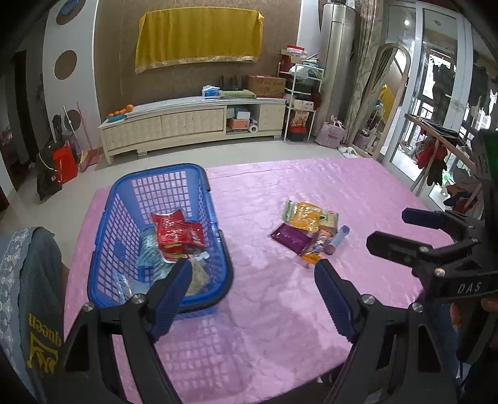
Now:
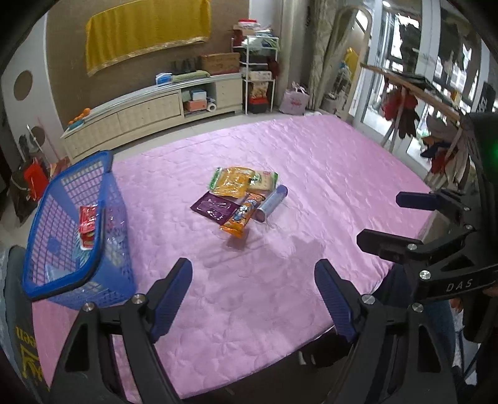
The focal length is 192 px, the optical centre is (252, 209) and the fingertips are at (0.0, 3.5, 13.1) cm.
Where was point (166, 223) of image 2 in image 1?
[247, 246]
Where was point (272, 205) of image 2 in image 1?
[339, 242]
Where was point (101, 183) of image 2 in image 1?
[198, 199]
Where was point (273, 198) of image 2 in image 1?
[340, 236]
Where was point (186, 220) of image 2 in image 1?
[265, 246]
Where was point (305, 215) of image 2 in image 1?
[361, 254]
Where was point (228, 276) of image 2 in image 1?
[305, 299]
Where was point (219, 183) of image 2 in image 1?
[293, 216]
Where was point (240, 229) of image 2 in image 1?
[317, 260]
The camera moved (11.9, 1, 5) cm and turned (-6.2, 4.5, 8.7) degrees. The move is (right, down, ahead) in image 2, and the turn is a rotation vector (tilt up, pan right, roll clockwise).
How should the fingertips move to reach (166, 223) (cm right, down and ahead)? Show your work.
In image 1: (247, 246)
Lens distortion: too large to triangulate
Estimated depth ≈ 30.9 cm
Right of the camera ≈ -14.8 cm
Down from the camera ≈ 2.5 cm
Offset = (right, down, depth) - fingertips = (-14.8, 2.5, 30.9) - (0.0, 3.5, 13.1) = (-14.8, -1.0, 17.8) cm
Between the fingers? no
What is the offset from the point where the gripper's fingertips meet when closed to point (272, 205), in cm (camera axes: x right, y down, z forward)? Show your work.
In image 1: (339, 242)
Lens distortion: too large to triangulate
Estimated depth ≈ 31.9 cm
Right of the camera = (x - centre x) × depth / focal length = (272 - 252) × 31.9 / 192 = 3.3 cm
Down from the camera = (y - centre y) × depth / focal length = (205 - 209) × 31.9 / 192 = -0.7 cm
Offset = (right, down, depth) - fingertips = (3.3, -0.7, 31.9) - (0.0, 3.5, 13.1) = (3.3, -4.2, 18.8) cm
Between the fingers? no
